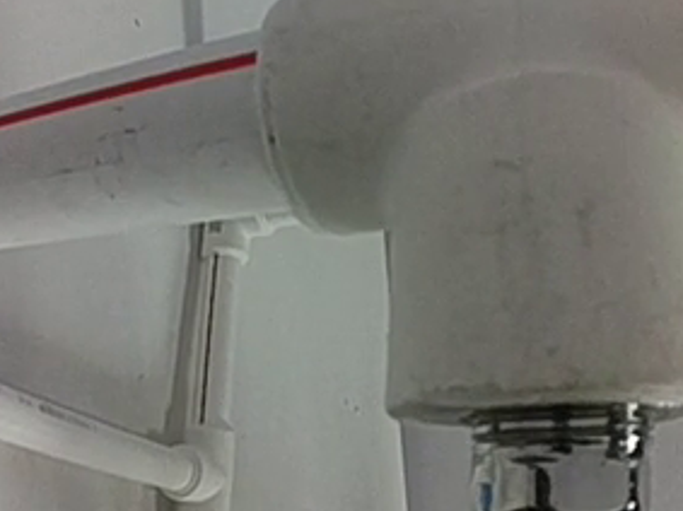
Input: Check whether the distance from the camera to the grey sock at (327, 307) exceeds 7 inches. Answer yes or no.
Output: I'd need a view that shows the grey sock, and this one doesn't.
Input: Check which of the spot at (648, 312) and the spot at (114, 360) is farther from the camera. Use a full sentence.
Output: Of the spot at (648, 312) and the spot at (114, 360), the camera is farther from the spot at (114, 360).
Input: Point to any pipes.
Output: (83, 112)
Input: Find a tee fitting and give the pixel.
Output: (551, 167)
